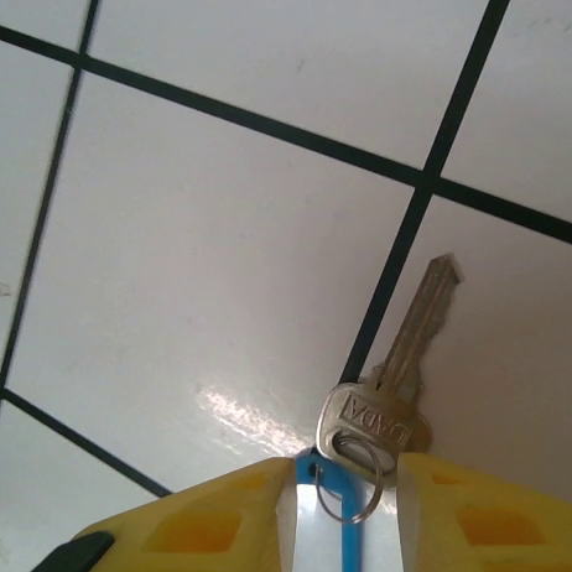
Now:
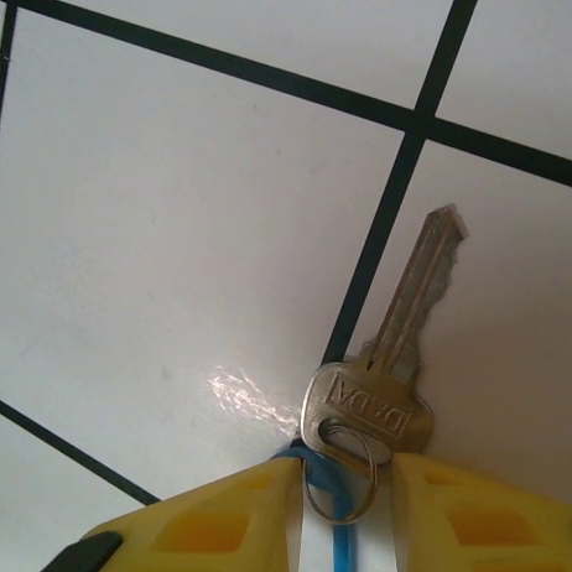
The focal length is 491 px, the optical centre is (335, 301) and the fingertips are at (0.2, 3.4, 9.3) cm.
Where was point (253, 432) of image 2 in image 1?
[277, 441]
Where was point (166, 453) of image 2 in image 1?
[197, 460]
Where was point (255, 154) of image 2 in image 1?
[286, 201]
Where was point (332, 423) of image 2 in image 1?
[344, 436]
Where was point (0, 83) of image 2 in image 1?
[62, 132]
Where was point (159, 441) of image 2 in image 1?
[191, 449]
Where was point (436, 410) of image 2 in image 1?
[434, 425]
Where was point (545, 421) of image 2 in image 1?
[528, 436]
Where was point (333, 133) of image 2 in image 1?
[354, 186]
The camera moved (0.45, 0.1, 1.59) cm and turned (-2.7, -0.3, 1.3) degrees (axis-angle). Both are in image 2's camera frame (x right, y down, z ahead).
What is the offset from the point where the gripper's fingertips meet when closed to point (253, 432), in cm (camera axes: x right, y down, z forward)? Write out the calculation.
Same point in image 1: (277, 441)
Lens distortion: small
With the camera's turn undone = (277, 441) rotated by (2.7, 0.3, -1.3) degrees = (283, 417)
Parallax in x = 283 - 253 = 30 px
Pixels from centre = 283 - 335 = -52 px
Depth = (focal length * move right - pixels from centre * move ahead) / parallax = (491 * 0.45 - (-52) * 1.59) / 30 = (220.95 - (-82.68)) / 30 = 303.63 / 30 = 10.1 cm
Right of the camera = (x - centre x) * depth / focal length = (253 - 335) * 10.1 / 491 = -1.7 cm
Down from the camera = (y - centre y) * depth / focal length = (432 - 301) * 10.1 / 491 = 2.7 cm
Offset = (right, down, depth) - fingertips = (-1.7, 2.7, 10.1) - (0.2, 3.4, 9.3) = (-1.9, -0.7, 0.8) cm
If I closed now, would that point be between the fingertips? maybe
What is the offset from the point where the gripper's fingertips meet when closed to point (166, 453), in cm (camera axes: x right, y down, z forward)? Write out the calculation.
Same point in image 1: (197, 460)
Lens distortion: small
With the camera's turn undone = (197, 460) rotated by (2.7, 0.3, -1.3) degrees = (205, 438)
Parallax in x = 205 - 166 = 39 px
Pixels from centre = 205 - 335 = -130 px
Depth = (focal length * move right - pixels from centre * move ahead) / parallax = (491 * 0.45 - (-130) * 1.59) / 39 = (220.95 - (-206.7)) / 39 = 427.65 / 39 = 11.0 cm
Right of the camera = (x - centre x) * depth / focal length = (166 - 335) * 11.0 / 491 = -3.8 cm
Down from the camera = (y - centre y) * depth / focal length = (453 - 301) * 11.0 / 491 = 3.4 cm
Offset = (right, down, depth) - fingertips = (-3.8, 3.4, 11.0) - (0.2, 3.4, 9.3) = (-4.0, 0.0, 1.7) cm
If I closed now, would that point be between the fingertips? maybe
